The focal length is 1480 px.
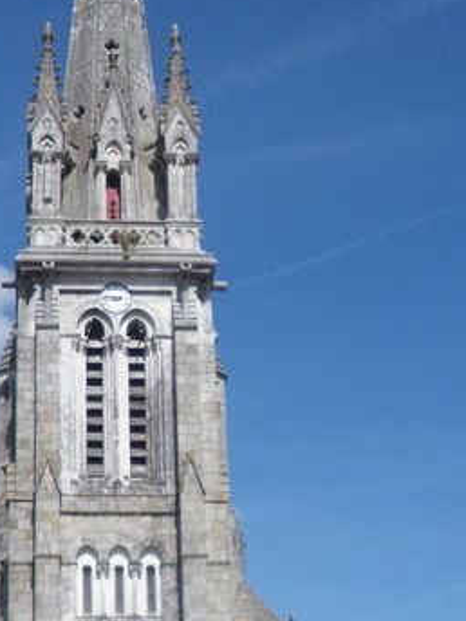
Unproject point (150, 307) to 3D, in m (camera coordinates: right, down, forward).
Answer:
(-2.37, -0.08, 42.48)

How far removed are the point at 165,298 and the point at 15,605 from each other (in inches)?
394

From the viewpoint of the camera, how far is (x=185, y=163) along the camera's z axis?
146ft

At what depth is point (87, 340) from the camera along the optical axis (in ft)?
138

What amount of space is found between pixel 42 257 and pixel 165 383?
5.00 metres

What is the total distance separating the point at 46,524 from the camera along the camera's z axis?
38.8 m

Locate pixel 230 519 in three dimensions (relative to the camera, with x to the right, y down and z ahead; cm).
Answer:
(-7, 571, 4031)

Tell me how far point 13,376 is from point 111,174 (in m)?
6.84

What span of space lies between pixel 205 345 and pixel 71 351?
3787 millimetres

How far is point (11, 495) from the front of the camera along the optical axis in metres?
39.2

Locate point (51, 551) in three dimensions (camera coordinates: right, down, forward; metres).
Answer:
(-4.79, 6.38, 38.56)

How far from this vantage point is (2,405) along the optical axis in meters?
45.4

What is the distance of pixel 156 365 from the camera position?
4192 centimetres

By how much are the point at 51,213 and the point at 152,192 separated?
350 cm

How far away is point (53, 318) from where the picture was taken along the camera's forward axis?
4145 cm

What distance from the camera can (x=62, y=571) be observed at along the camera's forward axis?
127 feet

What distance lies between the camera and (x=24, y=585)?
1511 inches

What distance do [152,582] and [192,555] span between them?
4.39 ft
